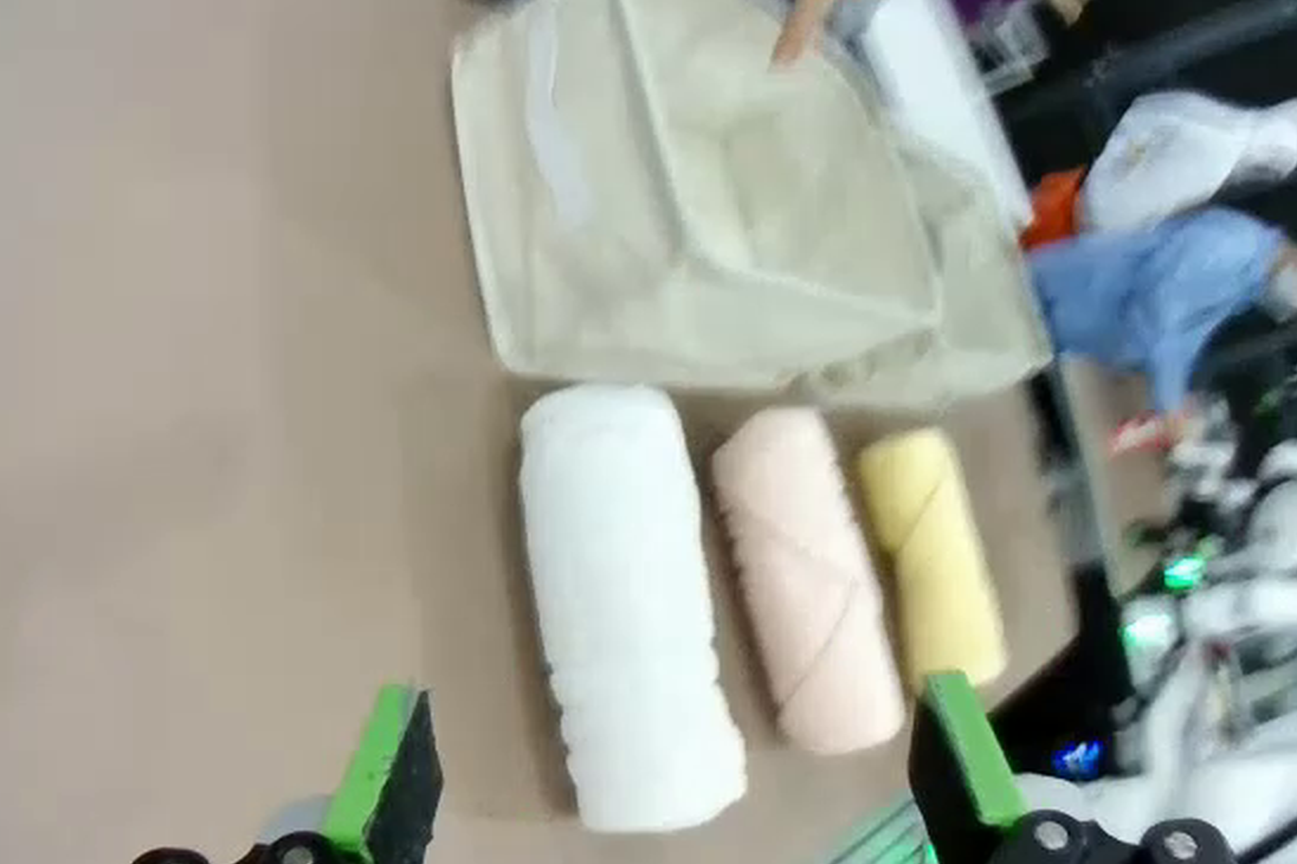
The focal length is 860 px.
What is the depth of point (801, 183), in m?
0.626
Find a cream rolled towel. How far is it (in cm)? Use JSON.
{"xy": [803, 581], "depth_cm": 50.0}
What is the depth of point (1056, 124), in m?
3.834
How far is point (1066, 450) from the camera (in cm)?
197.3
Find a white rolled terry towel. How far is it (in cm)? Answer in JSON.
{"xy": [628, 602], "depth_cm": 37.4}
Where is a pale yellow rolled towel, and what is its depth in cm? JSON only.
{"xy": [931, 552], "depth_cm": 63.9}
